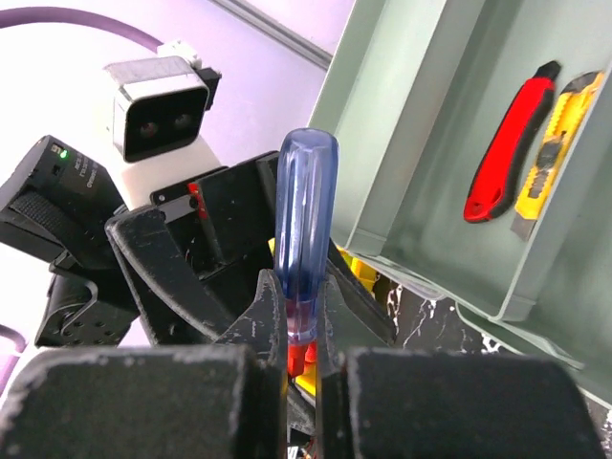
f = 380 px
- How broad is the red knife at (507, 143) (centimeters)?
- 3.2 cm
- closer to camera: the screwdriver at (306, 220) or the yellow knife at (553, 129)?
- The screwdriver
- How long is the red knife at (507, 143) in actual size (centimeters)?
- 15.6 cm
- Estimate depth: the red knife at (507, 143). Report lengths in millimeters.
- 338 mm
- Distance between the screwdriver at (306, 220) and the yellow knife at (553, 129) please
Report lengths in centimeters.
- 30.1 cm
